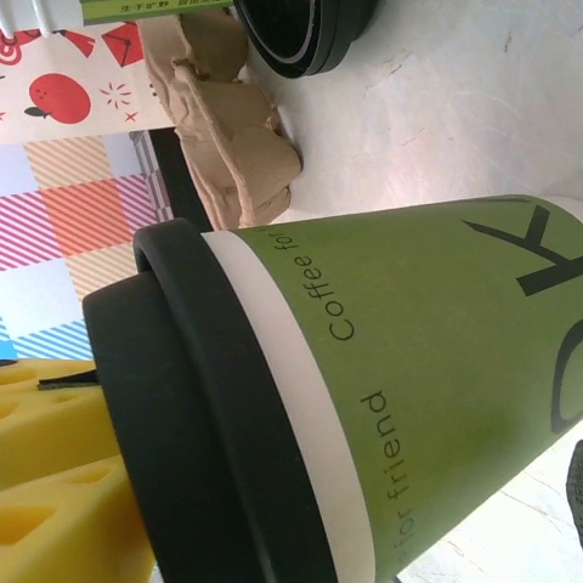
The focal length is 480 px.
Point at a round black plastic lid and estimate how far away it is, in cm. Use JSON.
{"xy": [214, 462], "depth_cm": 6.4}
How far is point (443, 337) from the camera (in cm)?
8.4
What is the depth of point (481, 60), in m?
0.146
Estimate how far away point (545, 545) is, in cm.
18.9
